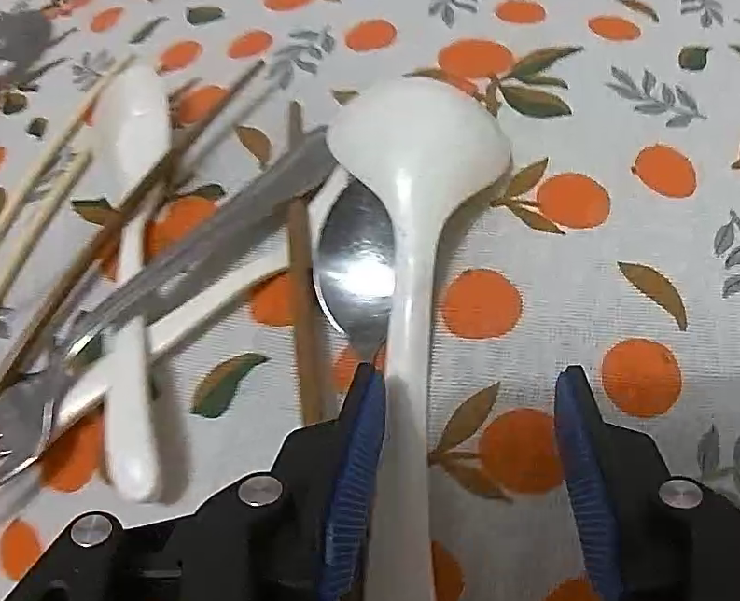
Q: depth of pixel (270,90)
Use a full sentence.
A: In camera coordinates, pixel (270,90) has a depth of 0.205 m.
Q: What's farther from the viewpoint: pixel (601,144) or pixel (519,16)? Use a full sentence.
A: Comparing how far pixel (601,144) and pixel (519,16) are from the camera, the farther is pixel (519,16).
Q: What's farther from the viewpoint: pixel (237,526) or pixel (89,430)? Use a full sentence.
A: Seen from the camera, of pixel (237,526) and pixel (89,430) the further one is pixel (89,430).
Q: Of the two, pixel (507,187) and pixel (451,369), which is closest to the camera? Use a full sentence.
A: Between pixel (507,187) and pixel (451,369), the one closer to the camera is pixel (451,369).
